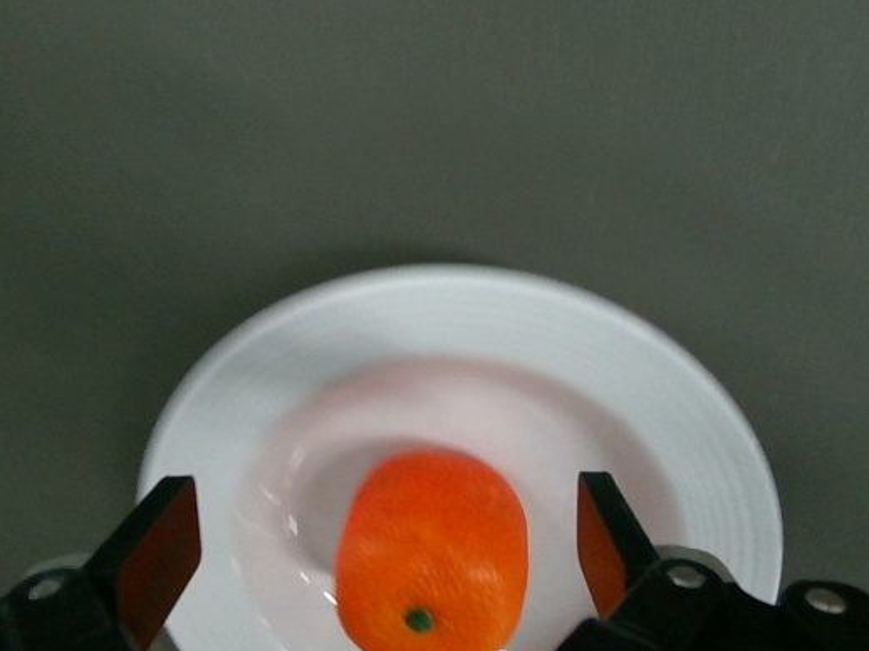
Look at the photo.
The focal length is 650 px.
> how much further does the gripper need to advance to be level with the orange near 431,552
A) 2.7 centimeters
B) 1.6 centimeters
A
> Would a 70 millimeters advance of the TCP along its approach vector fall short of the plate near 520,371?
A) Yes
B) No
B
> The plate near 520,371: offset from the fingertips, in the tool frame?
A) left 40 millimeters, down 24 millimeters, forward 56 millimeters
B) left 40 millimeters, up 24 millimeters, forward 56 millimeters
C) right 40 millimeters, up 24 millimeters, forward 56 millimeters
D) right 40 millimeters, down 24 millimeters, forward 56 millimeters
C
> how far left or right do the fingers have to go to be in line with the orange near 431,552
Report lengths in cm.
Right 1.1 centimeters.
